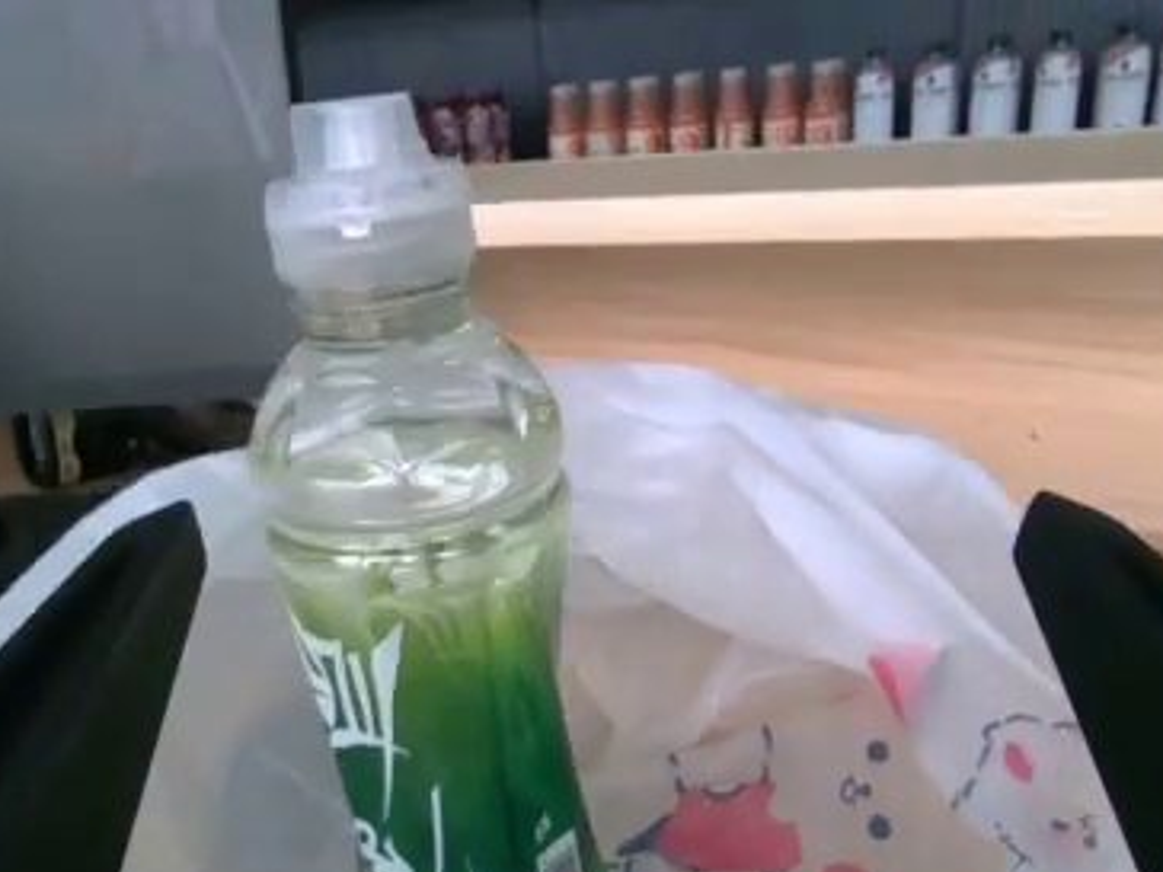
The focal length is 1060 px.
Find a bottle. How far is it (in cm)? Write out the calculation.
Pixel: (426, 640)
Endpoints: (284, 592), (563, 558)
Span in the image = √((563 − 284)² + (592 − 558)²) = 281 px
Physical span ≈ 6.0 cm
Distance = focal length × physical span / span in the image = 1060 × 6.0 / 281 = 22.6 cm
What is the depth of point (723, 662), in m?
0.356
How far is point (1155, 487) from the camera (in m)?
0.478
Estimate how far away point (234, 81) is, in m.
0.450
